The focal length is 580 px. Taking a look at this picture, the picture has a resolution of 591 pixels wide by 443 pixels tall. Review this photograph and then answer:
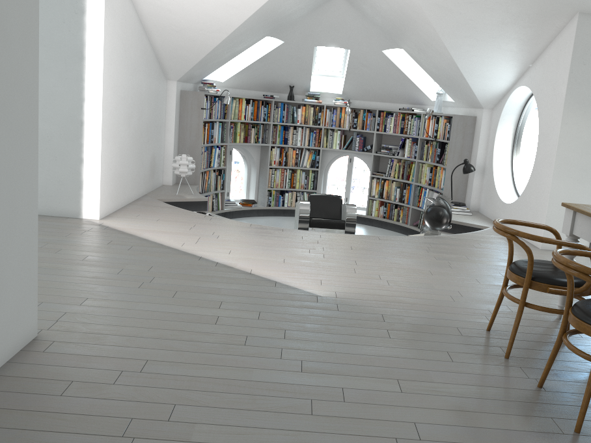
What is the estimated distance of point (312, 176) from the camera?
10355 mm

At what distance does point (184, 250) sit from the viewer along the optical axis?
4.93 m

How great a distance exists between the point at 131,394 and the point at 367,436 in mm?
1024

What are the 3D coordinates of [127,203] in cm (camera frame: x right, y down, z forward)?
(-193, -21, 671)

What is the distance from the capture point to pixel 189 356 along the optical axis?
2.93 meters

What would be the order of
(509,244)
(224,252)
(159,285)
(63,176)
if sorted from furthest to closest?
1. (63,176)
2. (224,252)
3. (159,285)
4. (509,244)

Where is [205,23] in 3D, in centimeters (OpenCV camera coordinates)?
(-102, -224, 650)

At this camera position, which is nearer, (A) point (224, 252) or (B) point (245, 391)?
(B) point (245, 391)

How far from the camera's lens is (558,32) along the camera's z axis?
19.9 feet

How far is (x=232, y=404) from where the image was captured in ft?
8.24

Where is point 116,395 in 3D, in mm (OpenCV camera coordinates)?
(-768, 745, 2512)

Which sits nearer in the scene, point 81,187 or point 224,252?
point 224,252

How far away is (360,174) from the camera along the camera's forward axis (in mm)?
34441

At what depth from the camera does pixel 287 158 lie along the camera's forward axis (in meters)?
10.2

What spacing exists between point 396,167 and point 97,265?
21.1 feet

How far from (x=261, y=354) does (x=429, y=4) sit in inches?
168

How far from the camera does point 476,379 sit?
2.93m

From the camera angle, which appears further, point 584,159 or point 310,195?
point 310,195

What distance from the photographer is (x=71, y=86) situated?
18.2ft

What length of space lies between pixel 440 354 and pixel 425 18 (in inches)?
163

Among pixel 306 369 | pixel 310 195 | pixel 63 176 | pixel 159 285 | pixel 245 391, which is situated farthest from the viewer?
pixel 310 195

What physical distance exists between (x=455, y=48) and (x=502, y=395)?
4.80 metres

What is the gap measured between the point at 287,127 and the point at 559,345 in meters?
7.79
